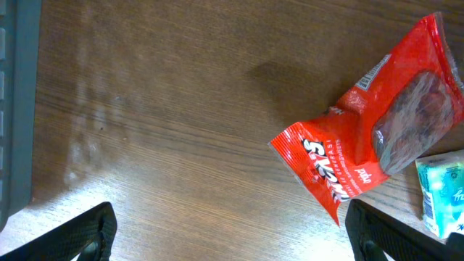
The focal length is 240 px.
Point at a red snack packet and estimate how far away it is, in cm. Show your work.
Position in the image: (344, 149)
Edges: (357, 82), (419, 155)
Size in the image = √((419 - 357)² + (155 - 82)²) = 96 px
Actual size ≈ 7.6 cm
Depth = focal length × actual size / size in the image = 240 × 7.6 / 96 = 19.0 cm
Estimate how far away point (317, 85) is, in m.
0.225
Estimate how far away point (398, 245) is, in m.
0.067
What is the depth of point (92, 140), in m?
0.266
